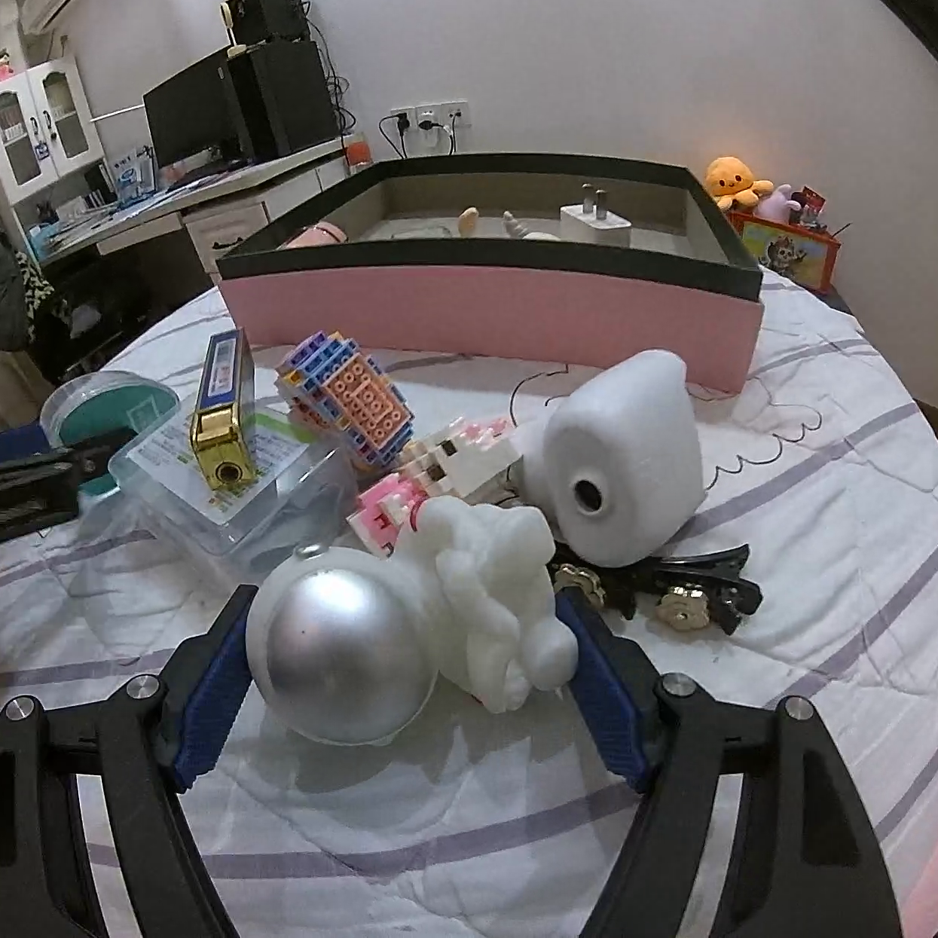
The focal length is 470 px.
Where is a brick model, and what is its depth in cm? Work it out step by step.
Position in the image: (349, 401)
Edge pixels: (320, 426), (381, 373)
Apparent span = √((381 − 320)² + (426 − 373)²) = 81 px
Real span ≈ 2.6 cm
Distance from the camera = focal length × real span ÷ apparent span = 470 × 2.6 ÷ 81 = 15.1 cm
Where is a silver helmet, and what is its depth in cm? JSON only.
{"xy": [386, 621], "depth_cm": 8.7}
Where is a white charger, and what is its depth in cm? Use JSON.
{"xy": [595, 224], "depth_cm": 18.6}
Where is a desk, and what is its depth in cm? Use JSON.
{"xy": [174, 200], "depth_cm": 101.4}
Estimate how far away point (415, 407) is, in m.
0.19
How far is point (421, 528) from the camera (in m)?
0.10
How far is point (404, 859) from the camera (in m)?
0.08
